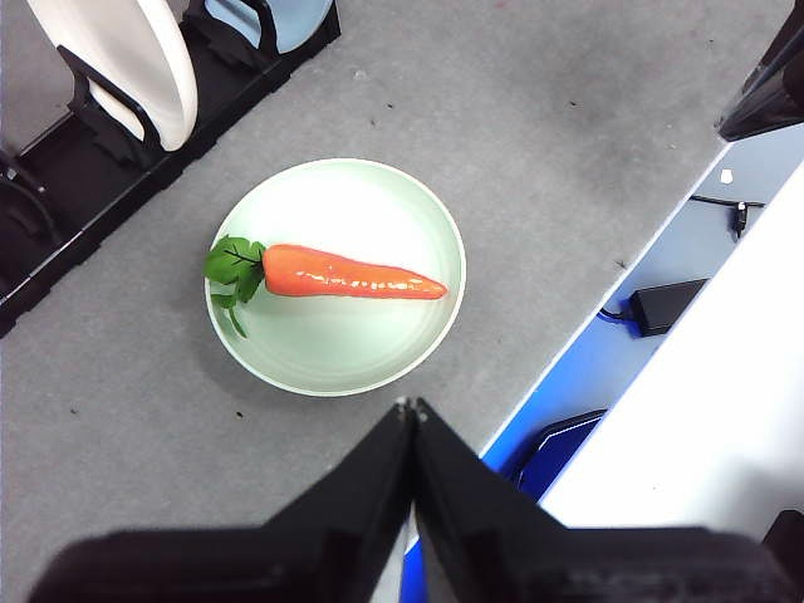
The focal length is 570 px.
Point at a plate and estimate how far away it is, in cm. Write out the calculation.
Pixel: (353, 207)
Edges: (335, 160), (335, 395)
Apparent span = 395 - 160 = 235 px
True span ≈ 19.8 cm
Depth = focal length × true span / apparent span = 570 × 19.8 / 235 = 48.0 cm
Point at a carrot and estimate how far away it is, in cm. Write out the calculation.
Pixel: (297, 270)
Edges: (264, 269), (416, 273)
Apparent span = √((416 - 264)² + (273 - 269)²) = 152 px
True span ≈ 11.7 cm
Depth = focal length × true span / apparent span = 570 × 11.7 / 152 = 43.9 cm
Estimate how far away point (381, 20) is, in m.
0.570
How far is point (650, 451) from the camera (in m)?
0.376
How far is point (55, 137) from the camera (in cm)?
51.7
